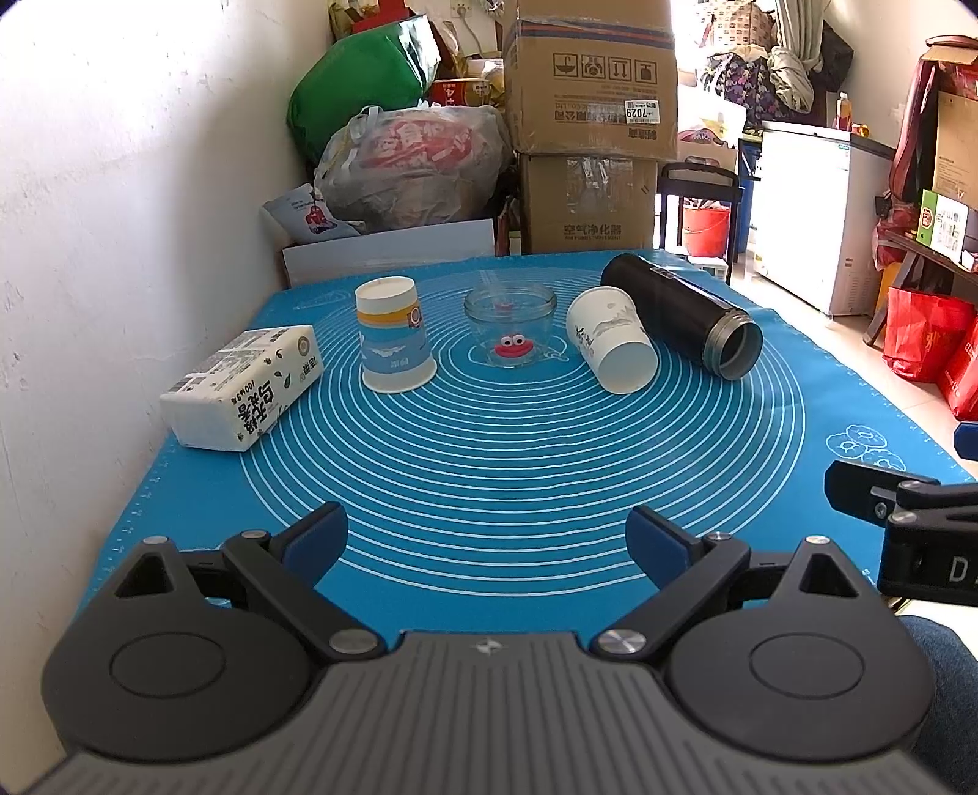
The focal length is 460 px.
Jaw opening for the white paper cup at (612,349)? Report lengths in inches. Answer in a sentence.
To grasp the white paper cup at (612,349), the gripper must open about 2.1 in.

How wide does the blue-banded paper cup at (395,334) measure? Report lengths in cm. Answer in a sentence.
Edge to edge, the blue-banded paper cup at (395,334) spans 5.5 cm.

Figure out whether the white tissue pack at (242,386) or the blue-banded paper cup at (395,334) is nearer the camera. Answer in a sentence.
When the blue-banded paper cup at (395,334) and the white tissue pack at (242,386) are compared by distance to the camera, the closer is the white tissue pack.

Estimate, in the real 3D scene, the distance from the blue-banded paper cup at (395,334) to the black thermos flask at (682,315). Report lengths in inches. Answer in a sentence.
The direct distance between the blue-banded paper cup at (395,334) and the black thermos flask at (682,315) works out to 9.6 in.

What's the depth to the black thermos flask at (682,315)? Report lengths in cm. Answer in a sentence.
In this image, the depth of the black thermos flask at (682,315) is roughly 36.9 cm.

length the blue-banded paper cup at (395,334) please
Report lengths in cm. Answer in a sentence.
Taking its longest dimension, the blue-banded paper cup at (395,334) measures about 9.8 cm.

